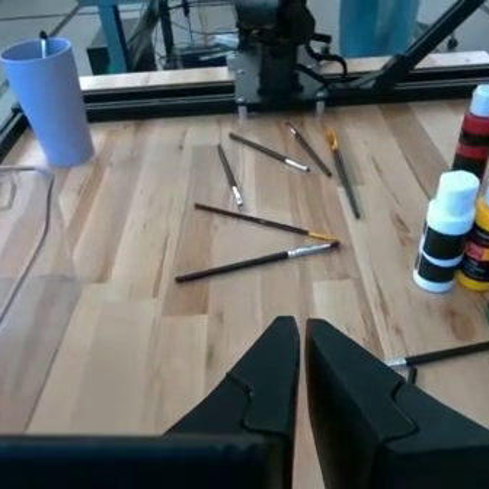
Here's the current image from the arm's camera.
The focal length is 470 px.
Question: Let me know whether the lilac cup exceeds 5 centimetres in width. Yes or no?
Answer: Yes.

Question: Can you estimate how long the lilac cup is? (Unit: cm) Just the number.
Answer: 14.6

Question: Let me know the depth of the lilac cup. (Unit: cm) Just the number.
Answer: 52.0

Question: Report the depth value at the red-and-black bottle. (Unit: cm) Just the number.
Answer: 45.8

